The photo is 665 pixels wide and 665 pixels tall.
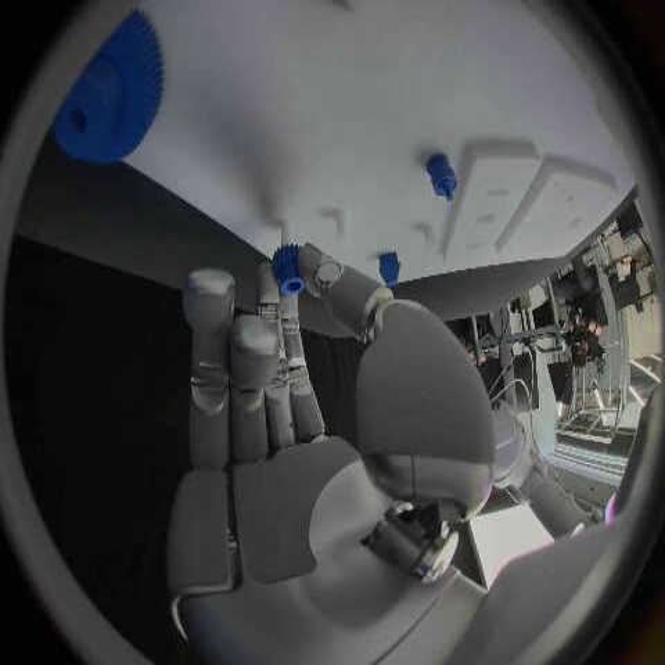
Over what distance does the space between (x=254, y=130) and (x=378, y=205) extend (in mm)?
87

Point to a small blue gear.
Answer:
[288, 266]

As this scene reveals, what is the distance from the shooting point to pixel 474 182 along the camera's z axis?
7.8 cm

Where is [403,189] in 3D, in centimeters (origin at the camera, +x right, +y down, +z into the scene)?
(4.9, -7.3, 10.1)

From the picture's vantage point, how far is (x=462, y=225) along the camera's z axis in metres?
0.12

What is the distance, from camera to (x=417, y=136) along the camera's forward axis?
0.220 feet

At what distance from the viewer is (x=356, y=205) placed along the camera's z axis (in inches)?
4.56

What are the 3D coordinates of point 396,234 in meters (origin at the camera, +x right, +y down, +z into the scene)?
(0.060, -0.067, 0.146)

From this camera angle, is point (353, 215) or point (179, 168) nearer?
point (179, 168)

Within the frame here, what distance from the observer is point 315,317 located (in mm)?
423

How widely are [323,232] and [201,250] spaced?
4.41 inches

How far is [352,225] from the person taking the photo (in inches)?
5.33

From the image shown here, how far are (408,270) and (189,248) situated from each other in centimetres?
23.6

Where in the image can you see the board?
[348,111]

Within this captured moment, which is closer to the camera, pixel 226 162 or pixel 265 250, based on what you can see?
pixel 226 162

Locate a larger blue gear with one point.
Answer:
(108,90)

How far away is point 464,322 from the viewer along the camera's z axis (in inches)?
46.49

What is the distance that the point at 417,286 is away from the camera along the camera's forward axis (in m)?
0.27

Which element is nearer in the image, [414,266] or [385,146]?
[385,146]

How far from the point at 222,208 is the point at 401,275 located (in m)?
0.20
